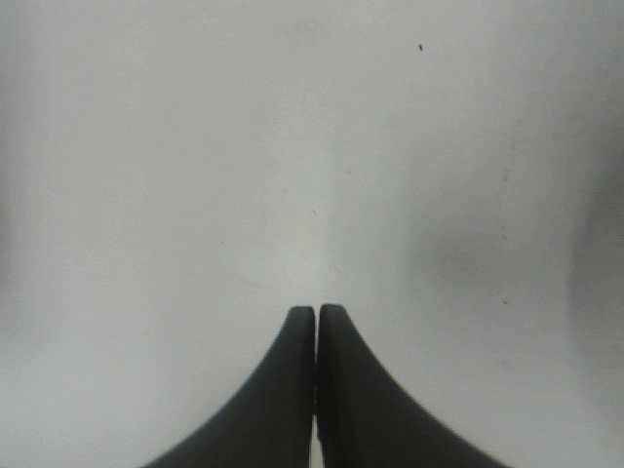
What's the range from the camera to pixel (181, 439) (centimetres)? 22.9 centimetres
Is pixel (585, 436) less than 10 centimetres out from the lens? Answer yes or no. no
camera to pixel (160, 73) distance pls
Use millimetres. 214 millimetres
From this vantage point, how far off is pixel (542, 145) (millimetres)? 177 millimetres
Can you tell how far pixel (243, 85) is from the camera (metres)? 0.204 metres
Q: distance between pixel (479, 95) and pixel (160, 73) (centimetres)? 13.3 centimetres
